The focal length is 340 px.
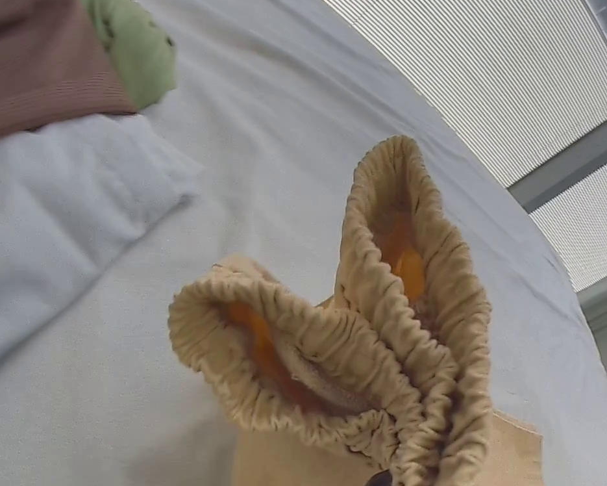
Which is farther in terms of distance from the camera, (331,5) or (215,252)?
(331,5)

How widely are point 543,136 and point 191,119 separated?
138.8 centimetres

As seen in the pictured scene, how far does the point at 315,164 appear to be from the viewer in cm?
36.0

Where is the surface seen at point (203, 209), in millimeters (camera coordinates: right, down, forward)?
(-70, -24, 246)

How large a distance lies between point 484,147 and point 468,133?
97 mm

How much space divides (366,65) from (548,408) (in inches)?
30.68

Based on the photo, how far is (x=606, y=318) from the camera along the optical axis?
130.7 centimetres

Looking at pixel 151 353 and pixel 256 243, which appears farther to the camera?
pixel 256 243

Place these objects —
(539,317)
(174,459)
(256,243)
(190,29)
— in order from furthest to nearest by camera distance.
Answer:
(539,317) → (190,29) → (256,243) → (174,459)

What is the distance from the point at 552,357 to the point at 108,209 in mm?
686

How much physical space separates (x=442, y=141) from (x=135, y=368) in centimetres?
82.3

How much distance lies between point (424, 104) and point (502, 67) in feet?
1.332

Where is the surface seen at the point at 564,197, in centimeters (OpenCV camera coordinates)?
(108.4, -24.0, 115.5)

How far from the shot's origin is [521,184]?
4.119 ft

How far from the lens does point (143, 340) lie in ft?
0.572

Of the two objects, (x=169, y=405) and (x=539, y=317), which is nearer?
(x=169, y=405)

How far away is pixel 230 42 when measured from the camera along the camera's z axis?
1.295 ft

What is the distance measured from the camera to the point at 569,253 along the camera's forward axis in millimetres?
1296

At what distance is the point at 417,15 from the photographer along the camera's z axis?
99.1 centimetres

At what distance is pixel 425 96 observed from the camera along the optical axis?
1.161 meters

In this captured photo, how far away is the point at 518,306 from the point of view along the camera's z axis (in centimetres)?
50.7

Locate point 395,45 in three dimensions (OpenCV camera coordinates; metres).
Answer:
(0.270, -0.691, 1.071)

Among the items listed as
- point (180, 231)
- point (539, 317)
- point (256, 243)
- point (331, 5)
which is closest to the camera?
point (180, 231)
